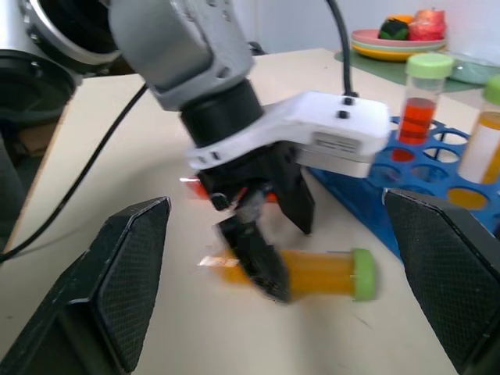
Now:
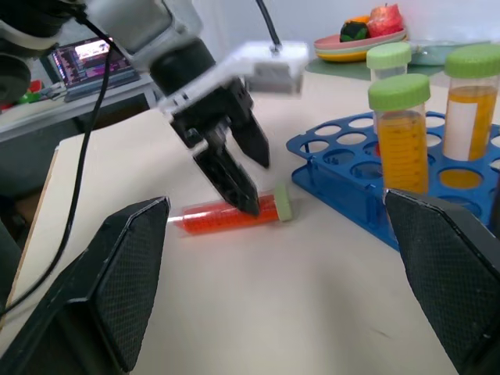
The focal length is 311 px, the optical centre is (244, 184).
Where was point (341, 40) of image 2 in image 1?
[380, 36]
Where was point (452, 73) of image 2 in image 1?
[490, 98]
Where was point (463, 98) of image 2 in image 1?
[493, 123]
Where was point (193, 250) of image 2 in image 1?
[199, 212]
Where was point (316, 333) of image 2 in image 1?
[304, 310]
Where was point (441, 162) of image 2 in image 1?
[452, 179]
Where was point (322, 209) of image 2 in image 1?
[329, 200]
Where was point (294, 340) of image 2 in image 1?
[282, 312]
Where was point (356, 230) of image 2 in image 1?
[357, 226]
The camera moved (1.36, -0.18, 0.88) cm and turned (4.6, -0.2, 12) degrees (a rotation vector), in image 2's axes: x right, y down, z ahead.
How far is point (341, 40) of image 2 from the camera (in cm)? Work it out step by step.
In image 1: (380, 36)
Lens distortion: small
Without the rotation = (380, 36) rotated by (-4.6, 0.2, -12) degrees = (346, 41)
Disparity in x = 346 - 341 = 5 px, too small to triangulate
Depth ≈ 70.2 cm
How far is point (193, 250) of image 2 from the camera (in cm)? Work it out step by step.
In image 1: (199, 212)
Lens distortion: small
Without the rotation = (199, 212) rotated by (-4.6, 0.2, -12) degrees = (209, 246)
Disparity in x = 209 - 193 = 16 px
Pixels from centre = 209 - 244 = -35 px
Depth = (focal length * move right - pixels from centre * move ahead) / disparity = (311 * 1.36 - (-35) * 0.88) / 16 = (422.96 - (-30.8)) / 16 = 453.76 / 16 = 28.4 cm
